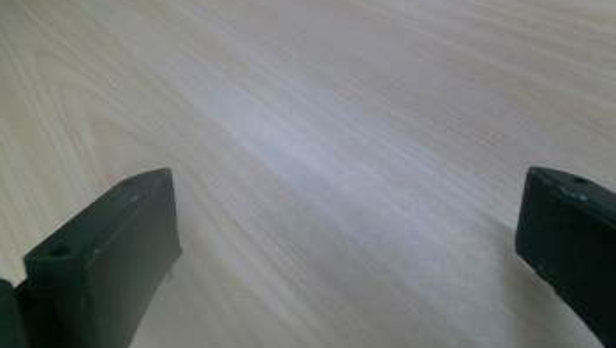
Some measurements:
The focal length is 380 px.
What's the range from the camera to the spot at x=270, y=58?
[1] 3.9 cm [2] 16.9 cm [3] 8.1 cm [4] 35.2 cm
2
Find the real distance, not the image one, between the bench located at x=337, y=81 and the spot at x=270, y=58.
[1] 5.8 cm [2] 9.8 cm [3] 3.5 cm
3
Is the spot at x=446, y=32 more remote from the camera than the spot at x=50, y=57?
[1] Yes [2] No
2
I need to know which is nearer the camera, the spot at x=101, y=148 or the spot at x=330, y=199.
[1] the spot at x=330, y=199 [2] the spot at x=101, y=148
1
Work out how far the bench located at x=337, y=81 is from the camera's viewpoint.
[1] 10.2 cm [2] 15.5 cm [3] 6.7 cm [4] 23.7 cm
2
what is distance of the spot at x=291, y=287 to the camera
[1] 6.0 cm [2] 12.6 cm [3] 26.8 cm
2
Give the depth of the spot at x=308, y=194 relative to the camera.
[1] 4.3 cm [2] 13.8 cm [3] 24.8 cm [4] 7.7 cm
2
